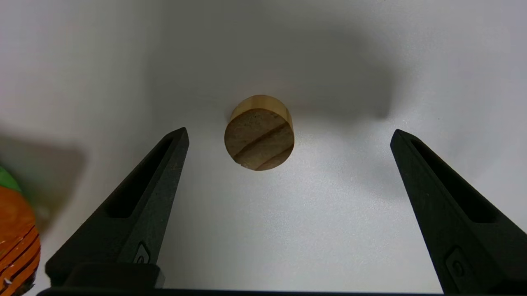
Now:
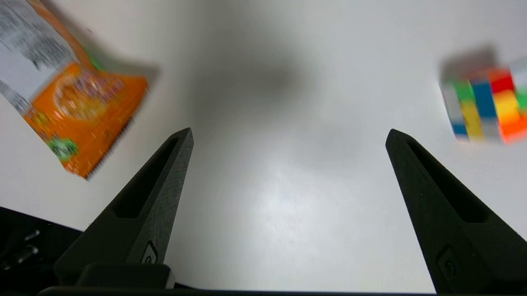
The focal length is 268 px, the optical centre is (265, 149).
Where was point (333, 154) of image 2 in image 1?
[359, 268]
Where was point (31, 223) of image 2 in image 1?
out of view
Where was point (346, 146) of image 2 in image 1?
[380, 261]
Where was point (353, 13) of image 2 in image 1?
[454, 66]
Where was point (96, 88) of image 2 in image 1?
out of view
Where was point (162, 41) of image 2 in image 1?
[78, 105]
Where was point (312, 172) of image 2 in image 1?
[325, 283]
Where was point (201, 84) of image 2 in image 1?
hidden
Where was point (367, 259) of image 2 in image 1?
out of view
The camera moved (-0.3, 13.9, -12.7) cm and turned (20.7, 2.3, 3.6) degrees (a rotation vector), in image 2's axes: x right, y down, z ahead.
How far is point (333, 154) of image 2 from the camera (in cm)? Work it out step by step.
Same point in image 1: (359, 268)
Lens distortion: small
With the camera's turn undone = (359, 268) rotated by (-20.7, -2.3, -3.6) degrees = (384, 401)
Disparity in y = 401 − 154 = 247 px
Pixels from centre = 401 − 149 = 252 px
Depth = (focal length × move down − pixels from centre × move ahead) / disparity = (268 × 13.9 − 252 × (-12.7)) / 247 = (3725.2 − (-3200.4)) / 247 = 6925.6 / 247 = 28.0 cm
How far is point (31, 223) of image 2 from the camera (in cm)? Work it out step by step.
Same point in image 1: out of view, so can't triangulate
Depth by eye ≈ 28.4 cm
